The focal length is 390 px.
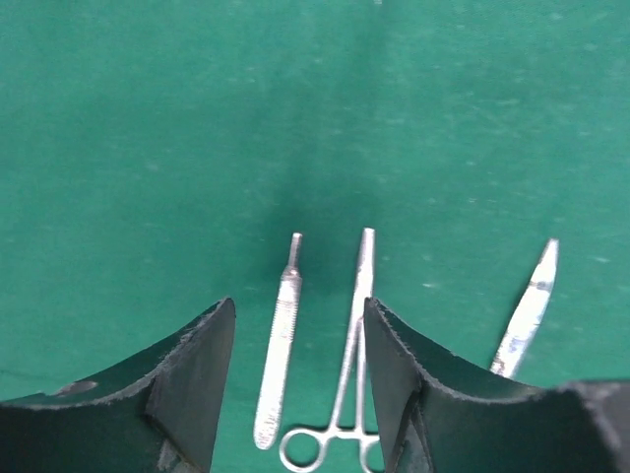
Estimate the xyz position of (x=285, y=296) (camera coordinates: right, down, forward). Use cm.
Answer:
(-1.7, 2.7, 18.6)

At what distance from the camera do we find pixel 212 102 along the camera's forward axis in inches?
6.49

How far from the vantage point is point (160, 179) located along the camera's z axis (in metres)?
0.175

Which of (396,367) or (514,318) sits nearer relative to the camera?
(396,367)

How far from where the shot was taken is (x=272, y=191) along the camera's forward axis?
17.4 centimetres

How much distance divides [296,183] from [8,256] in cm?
14.8

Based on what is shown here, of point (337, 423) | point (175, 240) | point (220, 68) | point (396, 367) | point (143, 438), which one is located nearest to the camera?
point (143, 438)

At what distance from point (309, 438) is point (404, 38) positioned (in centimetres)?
20.0

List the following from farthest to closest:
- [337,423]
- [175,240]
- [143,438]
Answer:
1. [337,423]
2. [175,240]
3. [143,438]

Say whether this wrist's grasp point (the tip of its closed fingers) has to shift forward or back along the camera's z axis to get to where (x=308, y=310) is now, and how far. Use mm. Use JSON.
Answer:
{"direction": "forward", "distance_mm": 40}

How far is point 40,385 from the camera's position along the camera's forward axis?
205 millimetres

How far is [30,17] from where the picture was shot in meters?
0.159

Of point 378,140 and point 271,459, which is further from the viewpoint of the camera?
point 271,459

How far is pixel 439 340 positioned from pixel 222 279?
110mm

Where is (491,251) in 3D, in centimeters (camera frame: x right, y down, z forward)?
(7.9, 0.6, 17.7)

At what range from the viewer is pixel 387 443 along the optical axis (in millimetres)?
106

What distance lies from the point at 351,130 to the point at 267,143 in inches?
1.47

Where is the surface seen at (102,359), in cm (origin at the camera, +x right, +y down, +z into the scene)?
(-11.5, 6.3, 19.9)

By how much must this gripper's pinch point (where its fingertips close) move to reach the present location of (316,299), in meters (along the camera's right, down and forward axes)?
(0.006, 0.004, 0.038)

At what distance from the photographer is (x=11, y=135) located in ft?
0.564

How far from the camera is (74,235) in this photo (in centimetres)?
18.3

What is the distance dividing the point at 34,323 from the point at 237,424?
118mm

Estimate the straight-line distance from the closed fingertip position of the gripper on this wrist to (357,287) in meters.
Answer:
0.044

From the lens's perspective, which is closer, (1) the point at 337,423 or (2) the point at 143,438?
(2) the point at 143,438

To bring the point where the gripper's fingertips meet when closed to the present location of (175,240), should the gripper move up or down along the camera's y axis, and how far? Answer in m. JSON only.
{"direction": "up", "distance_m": 0.024}

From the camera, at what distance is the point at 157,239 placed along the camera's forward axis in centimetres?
18.2

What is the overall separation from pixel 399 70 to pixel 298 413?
17.4cm
